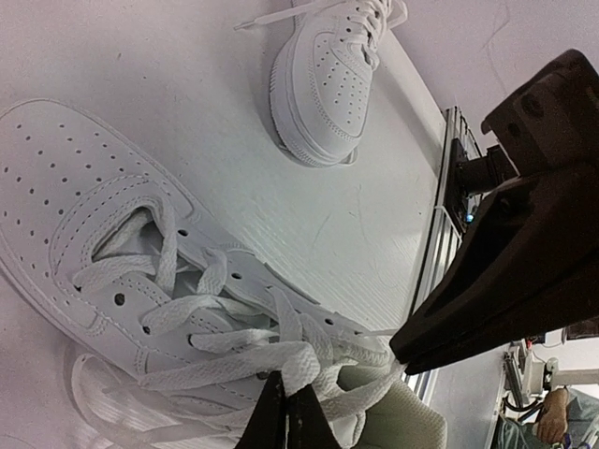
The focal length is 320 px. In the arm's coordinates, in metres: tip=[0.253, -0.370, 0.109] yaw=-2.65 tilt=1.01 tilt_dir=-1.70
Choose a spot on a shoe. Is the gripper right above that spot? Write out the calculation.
Shoe: at (321, 77)
Going straight down, the gripper lands at: (173, 348)
Offset right in the image ≈ 0.068 m
Offset up in the image ≈ 0.193 m
Image right, in the arm's axes = (cos(yaw), sin(yaw)) = (cos(-2.65), sin(-2.65)) = (-0.882, -0.472)
Image up, in the arm's axes = (-sin(yaw), cos(yaw)) = (0.472, -0.882)
Move = offset right * image right + offset up * image up = 0.068 * (-0.882, -0.472) + 0.193 * (0.472, -0.882) = (0.031, -0.202) m
New position = tip + move = (0.253, -0.370) + (0.031, -0.202) = (0.284, -0.572) m
Length of the move = sqrt(0.031^2 + (-0.202)^2) = 0.204 m
Lined up (within 0.02 m)? 0.204 >= 0.02, so no
